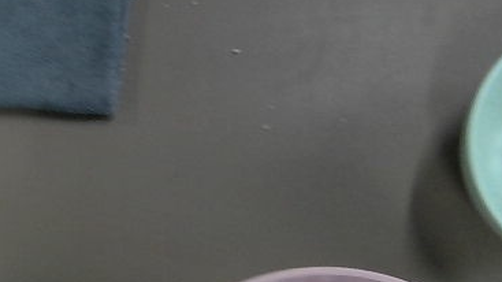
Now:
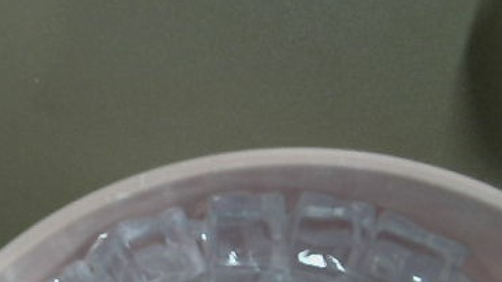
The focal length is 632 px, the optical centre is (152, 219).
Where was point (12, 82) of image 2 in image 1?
[146, 239]
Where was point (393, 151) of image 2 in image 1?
[374, 266]
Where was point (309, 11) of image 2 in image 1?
[315, 190]
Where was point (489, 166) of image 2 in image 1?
[433, 272]
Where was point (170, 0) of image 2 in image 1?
[234, 188]
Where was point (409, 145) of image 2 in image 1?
[383, 262]
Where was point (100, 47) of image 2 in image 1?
[196, 216]
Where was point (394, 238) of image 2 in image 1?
out of view
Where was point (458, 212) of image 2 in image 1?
out of view
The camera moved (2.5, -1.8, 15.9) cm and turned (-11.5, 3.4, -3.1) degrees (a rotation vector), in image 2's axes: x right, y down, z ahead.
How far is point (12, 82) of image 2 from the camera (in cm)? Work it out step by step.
In image 1: (146, 239)
Lens distortion: small
Without the rotation = (146, 239) rotated by (11.5, -3.4, 3.1) degrees = (110, 110)
Shift in x = 110 - 12 = 98 px
Pixels from centre = 110 - 152 = -42 px
Depth = (focal length * move right - pixels from centre * move ahead) / shift = (632 * 2.5 - (-42) * 15.9) / 98 = (1580 - (-667.8)) / 98 = 2247.8 / 98 = 22.9 cm
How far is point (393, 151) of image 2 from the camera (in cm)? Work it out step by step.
In image 1: (374, 266)
Lens distortion: small
Without the rotation = (374, 266) rotated by (11.5, -3.4, 3.1) degrees = (334, 150)
Shift in x = 334 - 393 = -59 px
Pixels from centre = 334 - 152 = 182 px
Depth = (focal length * move right - pixels from centre * move ahead) / shift = (632 * 2.5 - 182 * 15.9) / (-59) = (1580 - 2893.8) / (-59) = -1313.8 / (-59) = 22.3 cm
